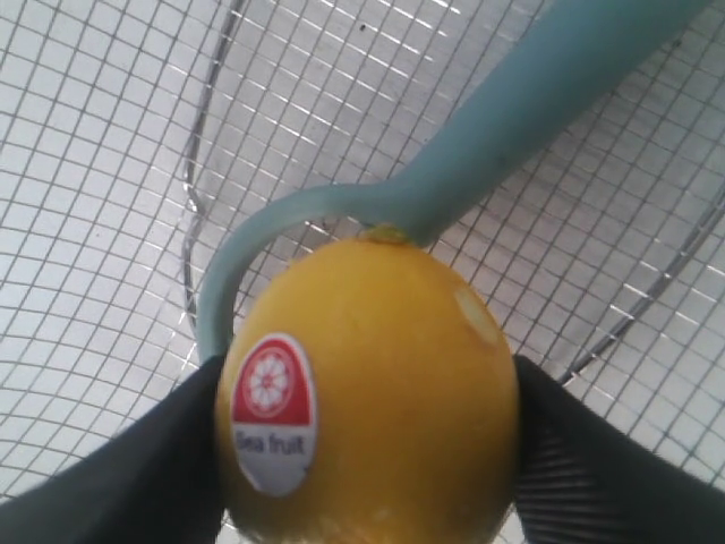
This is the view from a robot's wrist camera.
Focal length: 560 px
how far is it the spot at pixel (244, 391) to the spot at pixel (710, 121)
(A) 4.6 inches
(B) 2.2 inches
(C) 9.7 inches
(A)
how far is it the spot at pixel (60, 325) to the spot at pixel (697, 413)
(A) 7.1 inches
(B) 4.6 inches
(A)
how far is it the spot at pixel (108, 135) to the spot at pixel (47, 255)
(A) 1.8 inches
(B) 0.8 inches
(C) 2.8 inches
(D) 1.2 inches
(A)
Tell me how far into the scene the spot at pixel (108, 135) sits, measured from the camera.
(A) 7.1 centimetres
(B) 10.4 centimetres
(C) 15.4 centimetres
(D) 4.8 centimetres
(C)
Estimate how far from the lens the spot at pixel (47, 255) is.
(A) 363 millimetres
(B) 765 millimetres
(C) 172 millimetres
(C)
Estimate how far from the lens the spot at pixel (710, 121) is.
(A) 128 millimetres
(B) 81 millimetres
(A)
